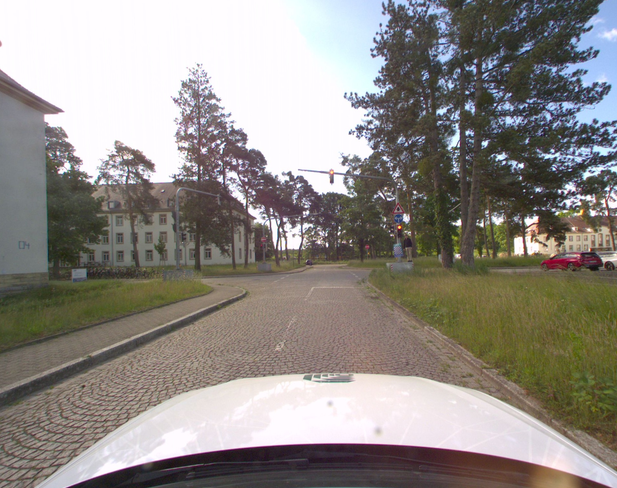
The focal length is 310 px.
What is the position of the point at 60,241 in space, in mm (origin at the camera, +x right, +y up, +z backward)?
(-28189, 184, -36821)

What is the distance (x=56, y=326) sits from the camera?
22.1ft

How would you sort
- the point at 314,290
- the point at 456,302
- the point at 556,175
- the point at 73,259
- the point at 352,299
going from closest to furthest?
the point at 456,302 < the point at 352,299 < the point at 314,290 < the point at 556,175 < the point at 73,259

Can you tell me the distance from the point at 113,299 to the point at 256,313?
17.5ft

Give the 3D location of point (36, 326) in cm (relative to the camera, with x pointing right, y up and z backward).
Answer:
(-579, -174, -683)

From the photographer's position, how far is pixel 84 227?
32.8 metres

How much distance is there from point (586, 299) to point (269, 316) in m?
6.72

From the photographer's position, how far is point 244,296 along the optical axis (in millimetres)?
14207

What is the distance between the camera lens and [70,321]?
741cm

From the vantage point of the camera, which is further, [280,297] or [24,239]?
[24,239]

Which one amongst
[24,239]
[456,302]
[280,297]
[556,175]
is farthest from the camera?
[24,239]

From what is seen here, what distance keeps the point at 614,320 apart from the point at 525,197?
56.7 ft

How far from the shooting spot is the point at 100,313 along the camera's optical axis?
8.46 meters

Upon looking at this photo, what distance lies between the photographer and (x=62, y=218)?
31703mm

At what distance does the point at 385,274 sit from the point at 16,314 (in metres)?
13.7

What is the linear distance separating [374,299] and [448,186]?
50.1ft

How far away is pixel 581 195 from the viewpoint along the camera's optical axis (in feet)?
57.4

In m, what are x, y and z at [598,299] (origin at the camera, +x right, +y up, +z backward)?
(4.93, -0.92, -4.93)

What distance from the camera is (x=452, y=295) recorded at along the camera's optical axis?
292 inches

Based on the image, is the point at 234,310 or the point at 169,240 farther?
the point at 169,240

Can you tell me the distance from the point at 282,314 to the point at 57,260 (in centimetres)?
3521

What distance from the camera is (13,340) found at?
19.3 ft

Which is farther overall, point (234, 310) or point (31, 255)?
point (31, 255)
